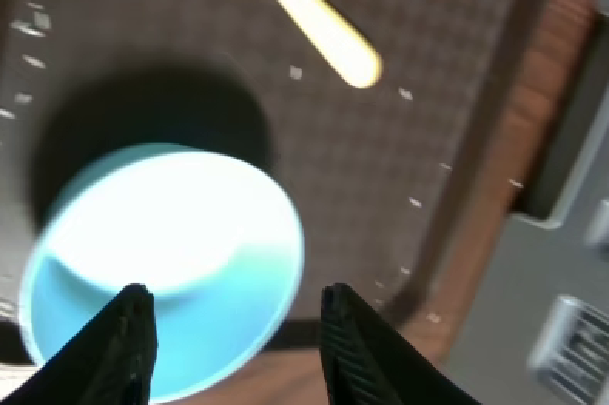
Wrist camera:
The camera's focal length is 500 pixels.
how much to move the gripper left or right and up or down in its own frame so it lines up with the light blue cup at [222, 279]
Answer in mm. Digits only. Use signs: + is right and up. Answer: (-4, -112)
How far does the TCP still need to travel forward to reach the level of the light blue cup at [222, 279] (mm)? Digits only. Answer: 131
